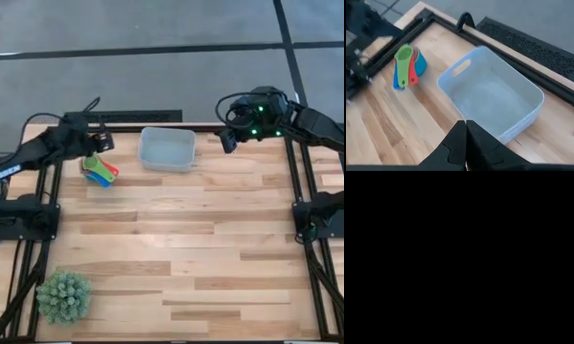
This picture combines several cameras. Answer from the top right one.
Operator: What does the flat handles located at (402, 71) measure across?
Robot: 97 millimetres
